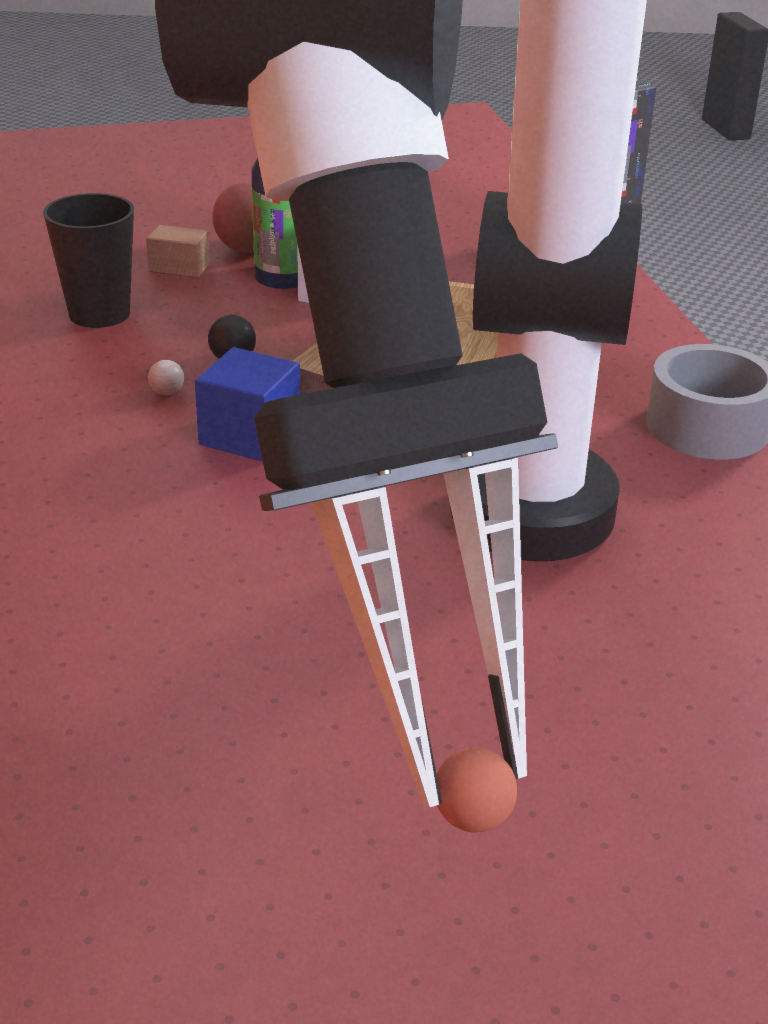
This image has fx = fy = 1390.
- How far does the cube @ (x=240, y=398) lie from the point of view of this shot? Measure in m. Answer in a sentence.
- The z-distance from the camera to the cube @ (x=240, y=398) is 1.014 m.
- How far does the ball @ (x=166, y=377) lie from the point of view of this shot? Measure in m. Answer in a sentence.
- The z-distance from the camera to the ball @ (x=166, y=377) is 1.097 m.
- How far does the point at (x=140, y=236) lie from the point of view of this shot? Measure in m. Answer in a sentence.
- The z-distance from the camera to the point at (x=140, y=236) is 1.371 m.
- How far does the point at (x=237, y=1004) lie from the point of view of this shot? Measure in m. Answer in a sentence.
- The z-distance from the camera to the point at (x=237, y=1004) is 0.651 m.
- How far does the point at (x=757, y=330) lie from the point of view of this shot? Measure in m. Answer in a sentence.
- The z-distance from the camera to the point at (x=757, y=330) is 2.685 m.
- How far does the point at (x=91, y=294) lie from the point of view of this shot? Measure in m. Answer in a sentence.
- The z-distance from the camera to the point at (x=91, y=294) is 1.187 m.
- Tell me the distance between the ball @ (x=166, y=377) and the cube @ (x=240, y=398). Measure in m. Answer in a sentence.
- The ball @ (x=166, y=377) and the cube @ (x=240, y=398) are 0.109 m apart.
